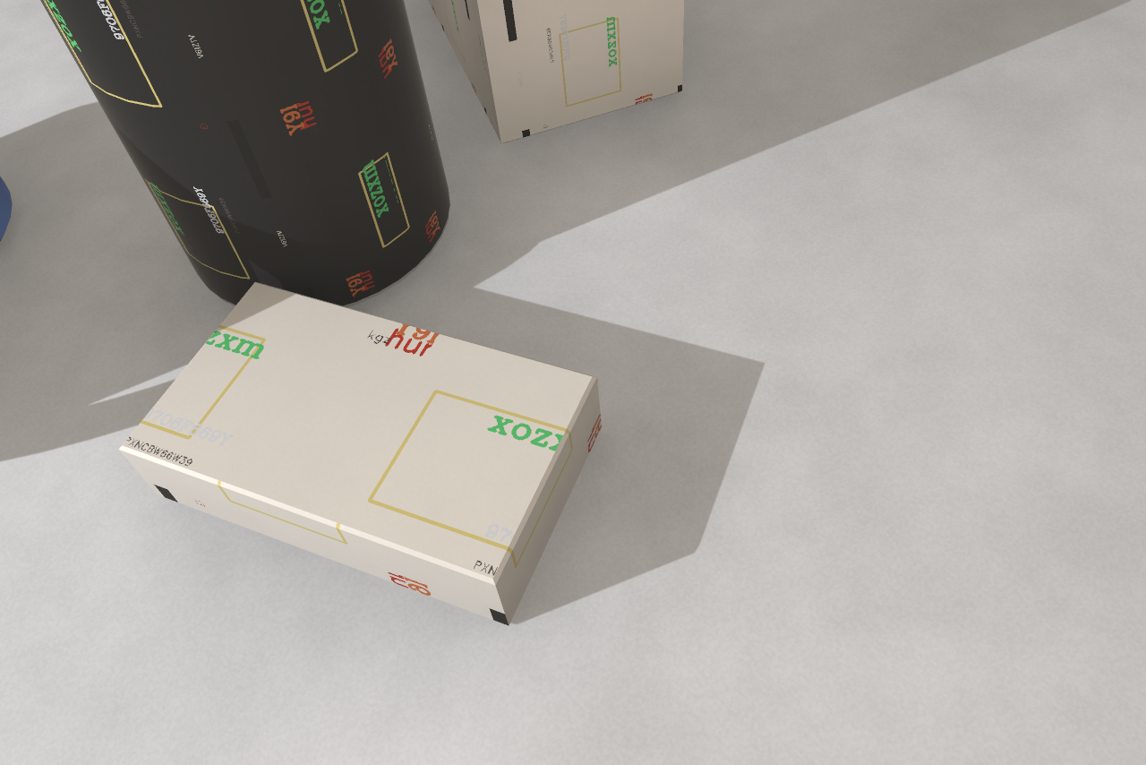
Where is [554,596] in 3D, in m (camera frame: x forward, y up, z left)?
(0.191, -0.045, 0.004)

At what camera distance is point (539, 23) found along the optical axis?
25.6 centimetres

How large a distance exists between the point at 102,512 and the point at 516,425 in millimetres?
101

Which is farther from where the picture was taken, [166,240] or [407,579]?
[166,240]

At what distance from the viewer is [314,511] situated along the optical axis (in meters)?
0.184

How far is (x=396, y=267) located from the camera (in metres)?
0.240

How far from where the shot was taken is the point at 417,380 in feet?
0.664

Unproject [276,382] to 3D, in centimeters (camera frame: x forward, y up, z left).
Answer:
(20.5, 0.0, 6.6)

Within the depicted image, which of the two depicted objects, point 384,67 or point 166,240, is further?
point 166,240

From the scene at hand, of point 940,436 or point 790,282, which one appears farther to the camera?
point 790,282

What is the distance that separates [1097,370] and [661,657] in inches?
4.91

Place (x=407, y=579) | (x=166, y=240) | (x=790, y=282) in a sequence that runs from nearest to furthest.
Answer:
1. (x=407, y=579)
2. (x=790, y=282)
3. (x=166, y=240)

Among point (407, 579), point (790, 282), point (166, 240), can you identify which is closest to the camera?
point (407, 579)

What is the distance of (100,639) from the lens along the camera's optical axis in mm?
193

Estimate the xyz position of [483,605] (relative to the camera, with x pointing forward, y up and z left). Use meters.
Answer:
(0.184, -0.045, 0.018)

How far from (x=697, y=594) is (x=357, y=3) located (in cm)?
14.1

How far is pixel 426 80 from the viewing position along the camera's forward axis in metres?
0.307

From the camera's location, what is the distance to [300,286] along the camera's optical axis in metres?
0.231

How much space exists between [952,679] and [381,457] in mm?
120

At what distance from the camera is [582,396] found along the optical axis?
0.644ft

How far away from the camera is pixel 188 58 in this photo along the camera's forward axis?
18.0 centimetres

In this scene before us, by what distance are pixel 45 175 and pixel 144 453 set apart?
14.6 cm

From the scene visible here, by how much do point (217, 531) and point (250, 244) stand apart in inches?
2.67
